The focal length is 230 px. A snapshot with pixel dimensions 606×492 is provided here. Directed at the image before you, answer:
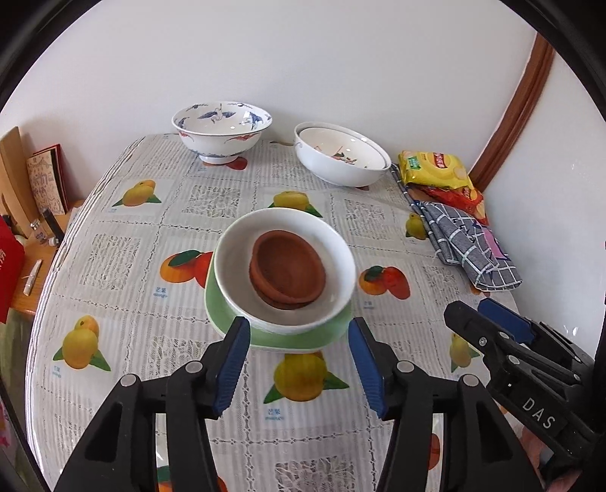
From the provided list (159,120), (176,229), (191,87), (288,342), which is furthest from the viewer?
(159,120)

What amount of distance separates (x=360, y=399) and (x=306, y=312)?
11.7 centimetres

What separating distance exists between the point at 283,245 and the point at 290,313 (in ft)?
0.206

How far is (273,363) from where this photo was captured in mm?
212

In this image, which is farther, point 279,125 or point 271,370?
point 279,125

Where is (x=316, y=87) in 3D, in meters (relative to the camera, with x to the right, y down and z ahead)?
(0.037, -0.375, 0.393)

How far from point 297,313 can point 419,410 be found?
0.141 meters

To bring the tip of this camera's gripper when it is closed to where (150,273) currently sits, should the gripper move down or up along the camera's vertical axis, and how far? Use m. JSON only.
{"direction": "up", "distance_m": 0.023}

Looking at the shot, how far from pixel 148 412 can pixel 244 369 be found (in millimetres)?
152

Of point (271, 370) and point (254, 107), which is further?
point (254, 107)

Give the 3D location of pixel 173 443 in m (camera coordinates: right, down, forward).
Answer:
(-0.034, 0.048, 0.042)

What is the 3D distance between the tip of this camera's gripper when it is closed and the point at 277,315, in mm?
58

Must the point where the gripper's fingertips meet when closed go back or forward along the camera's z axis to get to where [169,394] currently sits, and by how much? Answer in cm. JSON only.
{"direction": "back", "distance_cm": 7.1}

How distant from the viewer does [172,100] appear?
14.04 inches

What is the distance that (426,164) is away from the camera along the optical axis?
44.5 centimetres

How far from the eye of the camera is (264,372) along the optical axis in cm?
20.4

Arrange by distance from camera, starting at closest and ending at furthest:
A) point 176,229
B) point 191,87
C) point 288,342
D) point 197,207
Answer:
point 288,342 → point 176,229 → point 197,207 → point 191,87

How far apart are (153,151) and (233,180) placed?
20.4cm

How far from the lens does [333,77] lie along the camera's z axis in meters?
0.374

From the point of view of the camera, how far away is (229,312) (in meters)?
0.192

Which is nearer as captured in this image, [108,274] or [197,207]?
[108,274]

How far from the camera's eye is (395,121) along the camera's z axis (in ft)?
1.519

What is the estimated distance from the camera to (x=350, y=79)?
0.378m

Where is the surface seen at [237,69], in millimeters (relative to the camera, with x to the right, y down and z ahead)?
(-125, -394, 337)

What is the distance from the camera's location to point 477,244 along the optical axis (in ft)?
1.301

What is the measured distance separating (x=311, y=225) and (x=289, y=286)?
67 mm

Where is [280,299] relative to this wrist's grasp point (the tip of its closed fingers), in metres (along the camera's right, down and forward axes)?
(-0.015, -0.006, 0.053)
